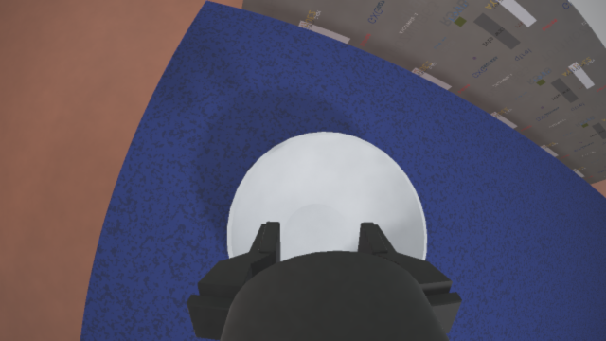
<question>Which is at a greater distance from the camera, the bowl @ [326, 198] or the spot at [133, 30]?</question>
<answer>My answer is the spot at [133, 30].</answer>
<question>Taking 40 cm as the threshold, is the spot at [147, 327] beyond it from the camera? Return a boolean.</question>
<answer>False</answer>
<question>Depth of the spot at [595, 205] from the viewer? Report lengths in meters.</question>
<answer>About 0.487 m from the camera.</answer>
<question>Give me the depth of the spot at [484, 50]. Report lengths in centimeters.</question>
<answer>That's 56.7 cm.</answer>
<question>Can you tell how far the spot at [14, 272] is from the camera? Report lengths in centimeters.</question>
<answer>Approximately 69.0 cm.</answer>
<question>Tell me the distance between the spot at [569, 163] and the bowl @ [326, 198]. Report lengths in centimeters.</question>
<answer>The distance is about 125.8 cm.</answer>
